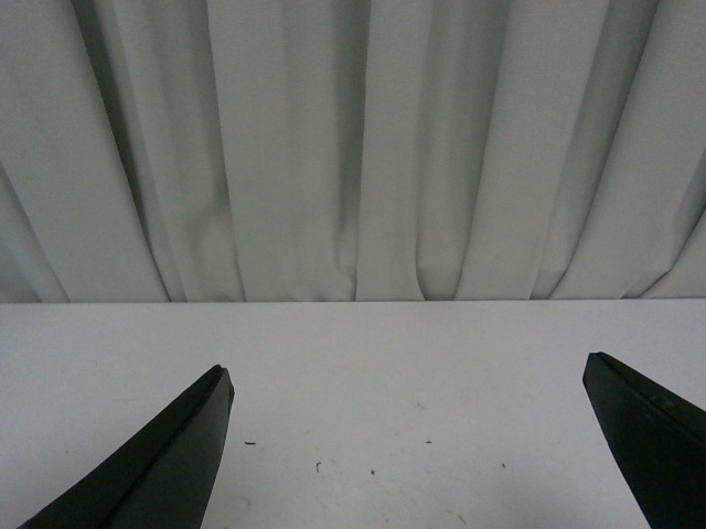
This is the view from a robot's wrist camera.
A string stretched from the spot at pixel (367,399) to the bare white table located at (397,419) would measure 3.7 cm.
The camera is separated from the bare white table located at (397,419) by 41.6 cm.
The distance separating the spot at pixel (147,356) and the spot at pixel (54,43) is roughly 32.2 cm.
